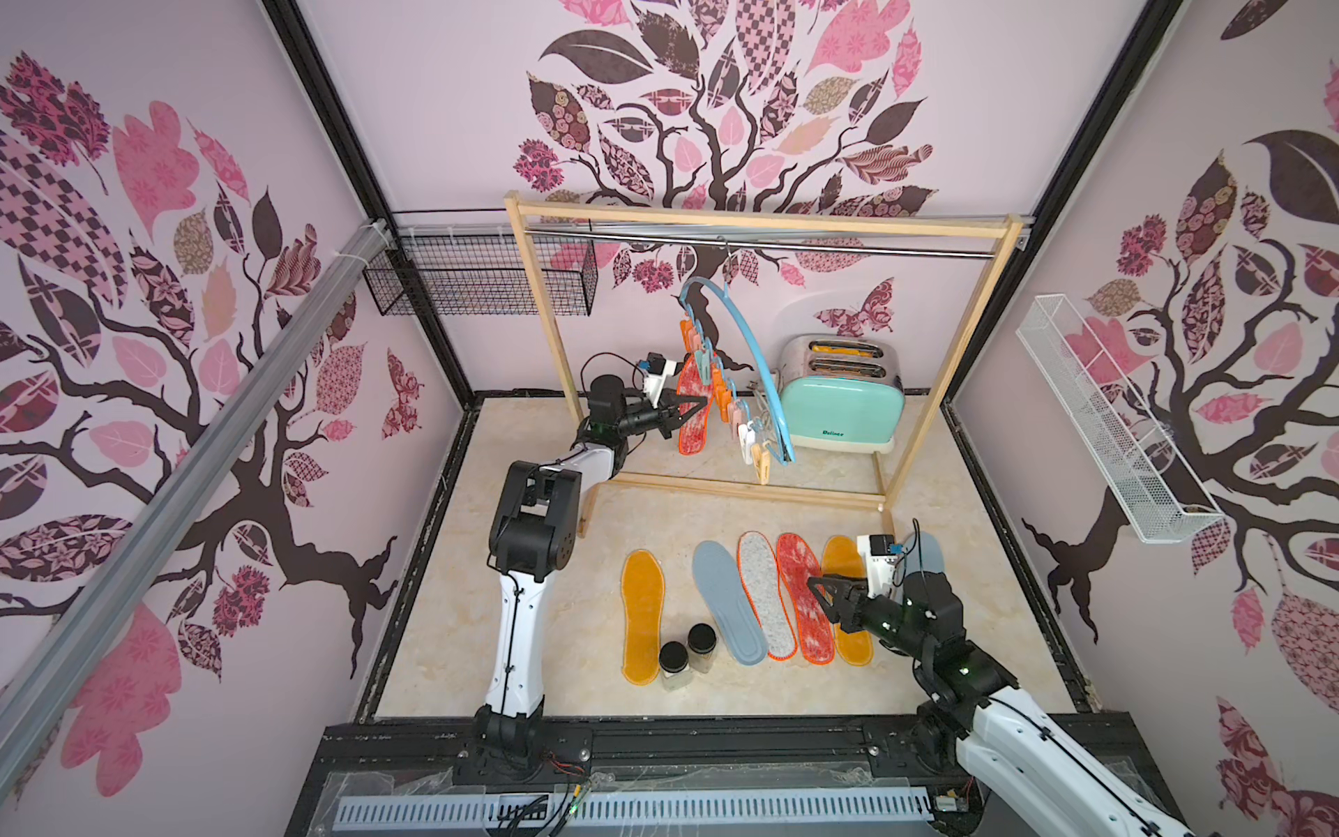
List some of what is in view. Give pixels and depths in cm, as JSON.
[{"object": "grey blue insole", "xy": [714, 564], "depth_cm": 95.4}, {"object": "orange rimmed grey insole", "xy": [756, 556], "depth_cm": 95.6}, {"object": "white wire basket", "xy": [1079, 378], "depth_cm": 86.9}]
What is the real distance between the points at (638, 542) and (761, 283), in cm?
59.3
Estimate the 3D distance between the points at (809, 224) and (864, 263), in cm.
49.1
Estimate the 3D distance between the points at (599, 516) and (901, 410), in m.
0.647
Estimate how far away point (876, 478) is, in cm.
106.8
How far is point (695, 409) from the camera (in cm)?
95.6
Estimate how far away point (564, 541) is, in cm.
63.7
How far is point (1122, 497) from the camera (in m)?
0.735
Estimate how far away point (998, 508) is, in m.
1.090
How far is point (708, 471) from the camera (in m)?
1.096
